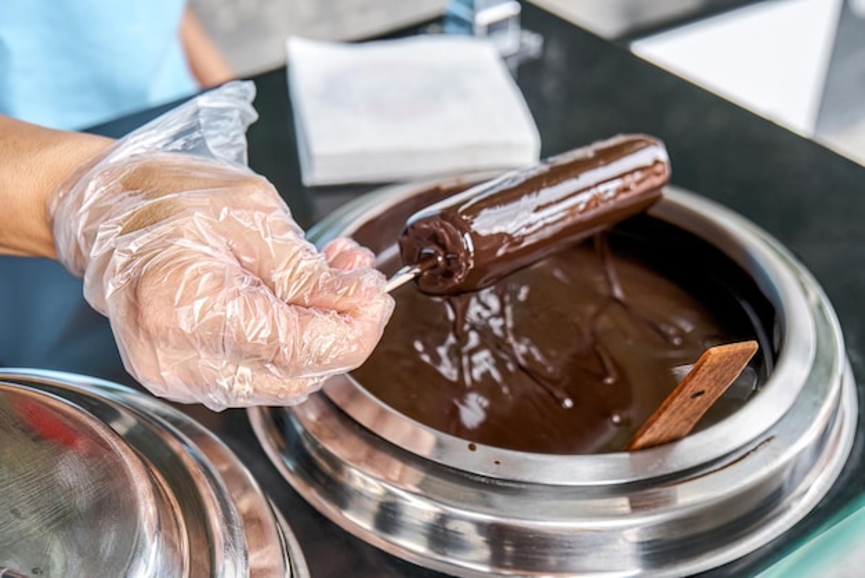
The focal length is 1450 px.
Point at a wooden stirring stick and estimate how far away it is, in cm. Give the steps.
Pixel: (694, 394)
Edge pixels: (628, 450), (756, 342)
Apparent size = sqrt((756 - 628)^2 + (450 - 342)^2) = 167 px
Real size: about 6.8 cm
Depth = focal length * real size / apparent size = 1450 * 6.8 / 167 = 59.0 cm
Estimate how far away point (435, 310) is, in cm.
70.0
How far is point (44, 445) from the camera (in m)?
0.535
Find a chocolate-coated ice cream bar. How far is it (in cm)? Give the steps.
Pixel: (532, 212)
Edge pixels: (405, 264), (665, 156)
Apparent size = sqrt((665 - 405)^2 + (264 - 156)^2) = 282 px
Real size: about 12.6 cm
Depth = focal length * real size / apparent size = 1450 * 12.6 / 282 = 64.8 cm
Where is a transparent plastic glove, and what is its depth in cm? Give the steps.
Pixel: (212, 264)
Edge pixels: (96, 159), (330, 375)
Apparent size = sqrt((330 - 96)^2 + (375 - 159)^2) = 318 px
Real size: about 12.6 cm
Depth = focal length * real size / apparent size = 1450 * 12.6 / 318 = 57.5 cm
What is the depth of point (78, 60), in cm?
87.9
